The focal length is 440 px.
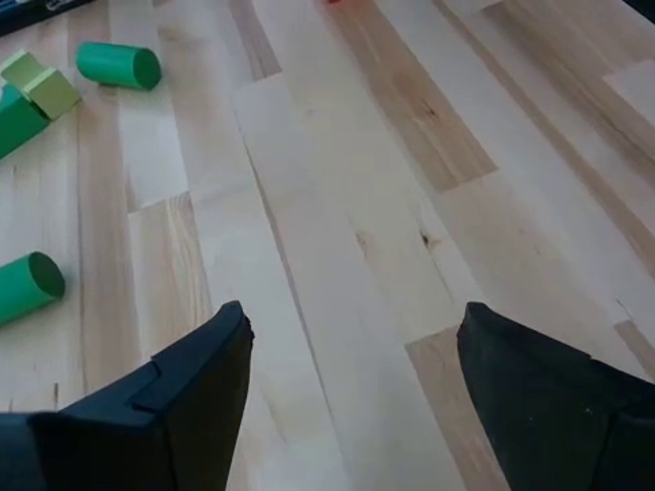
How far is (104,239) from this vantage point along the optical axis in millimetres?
277

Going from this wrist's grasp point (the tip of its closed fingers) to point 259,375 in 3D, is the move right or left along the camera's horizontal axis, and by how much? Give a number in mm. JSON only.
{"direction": "left", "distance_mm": 40}

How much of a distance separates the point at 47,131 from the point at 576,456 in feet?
1.313

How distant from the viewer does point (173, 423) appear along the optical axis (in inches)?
2.37

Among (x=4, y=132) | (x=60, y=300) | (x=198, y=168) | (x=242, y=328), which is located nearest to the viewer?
(x=242, y=328)

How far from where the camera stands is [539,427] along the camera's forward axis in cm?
7.5

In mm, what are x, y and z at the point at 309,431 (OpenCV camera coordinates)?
(-8, 85, 199)

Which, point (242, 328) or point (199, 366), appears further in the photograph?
point (242, 328)

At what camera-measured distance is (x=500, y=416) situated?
0.087m

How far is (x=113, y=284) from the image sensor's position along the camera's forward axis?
0.847ft

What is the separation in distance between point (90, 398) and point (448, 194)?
0.220 m

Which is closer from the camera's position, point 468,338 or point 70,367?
point 468,338

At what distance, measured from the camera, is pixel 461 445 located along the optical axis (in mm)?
187

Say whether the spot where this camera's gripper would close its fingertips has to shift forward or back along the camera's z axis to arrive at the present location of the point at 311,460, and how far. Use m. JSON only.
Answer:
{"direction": "forward", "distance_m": 0.083}

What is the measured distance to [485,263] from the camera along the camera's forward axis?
22.6 cm

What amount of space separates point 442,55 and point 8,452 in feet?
1.076

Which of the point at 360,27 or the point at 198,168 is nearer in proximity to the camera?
the point at 198,168

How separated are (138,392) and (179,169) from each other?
0.840ft

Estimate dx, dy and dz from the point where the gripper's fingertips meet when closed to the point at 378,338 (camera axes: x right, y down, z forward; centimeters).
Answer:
(1.8, 2.5, 10.6)

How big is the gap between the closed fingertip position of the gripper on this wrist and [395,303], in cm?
11.7

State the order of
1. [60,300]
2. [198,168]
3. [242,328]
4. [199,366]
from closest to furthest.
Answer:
[199,366] → [242,328] → [60,300] → [198,168]

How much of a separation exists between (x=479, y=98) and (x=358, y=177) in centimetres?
9.4

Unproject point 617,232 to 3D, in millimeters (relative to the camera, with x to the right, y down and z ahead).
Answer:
(144, -6, 222)

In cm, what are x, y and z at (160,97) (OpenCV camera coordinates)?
(-13.0, -11.5, 33.9)

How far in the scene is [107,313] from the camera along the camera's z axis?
24.9cm

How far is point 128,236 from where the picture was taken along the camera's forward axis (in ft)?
0.902
